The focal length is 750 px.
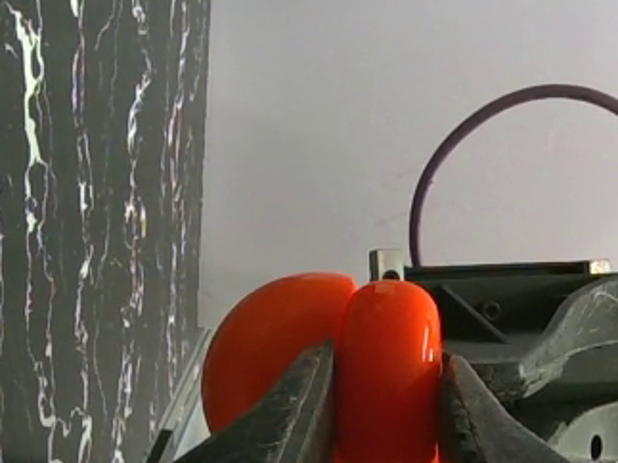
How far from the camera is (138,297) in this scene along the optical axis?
0.536 metres

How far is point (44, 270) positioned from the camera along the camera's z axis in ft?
1.170

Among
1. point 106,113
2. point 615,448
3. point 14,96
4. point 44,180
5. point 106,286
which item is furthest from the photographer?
point 106,286

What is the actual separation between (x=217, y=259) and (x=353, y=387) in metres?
0.675

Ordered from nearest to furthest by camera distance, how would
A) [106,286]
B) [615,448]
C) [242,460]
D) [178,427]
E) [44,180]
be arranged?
[242,460], [615,448], [44,180], [106,286], [178,427]

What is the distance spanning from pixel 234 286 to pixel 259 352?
663 millimetres

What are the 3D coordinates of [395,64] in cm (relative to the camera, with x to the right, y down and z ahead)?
(8.5, -16.3, 73.5)

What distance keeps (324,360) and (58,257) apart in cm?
27.3

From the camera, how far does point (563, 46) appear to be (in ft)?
2.352

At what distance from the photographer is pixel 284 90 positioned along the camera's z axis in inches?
29.48

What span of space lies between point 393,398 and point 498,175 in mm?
654

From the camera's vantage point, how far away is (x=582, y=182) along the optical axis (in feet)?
2.459

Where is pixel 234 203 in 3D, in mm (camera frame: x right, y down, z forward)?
(-74, -28, 783)

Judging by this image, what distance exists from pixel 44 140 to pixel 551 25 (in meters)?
0.534

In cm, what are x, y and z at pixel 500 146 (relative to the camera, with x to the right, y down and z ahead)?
(19.4, -8.6, 74.7)

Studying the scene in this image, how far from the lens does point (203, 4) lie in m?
0.663

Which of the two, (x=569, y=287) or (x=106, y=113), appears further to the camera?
(x=106, y=113)

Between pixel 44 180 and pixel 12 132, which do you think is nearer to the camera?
pixel 12 132

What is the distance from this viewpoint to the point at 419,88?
0.739 m

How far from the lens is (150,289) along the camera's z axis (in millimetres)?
567

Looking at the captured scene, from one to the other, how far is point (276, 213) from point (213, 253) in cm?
8.0

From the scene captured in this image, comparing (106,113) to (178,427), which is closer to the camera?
(106,113)

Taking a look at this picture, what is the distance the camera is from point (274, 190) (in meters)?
0.778
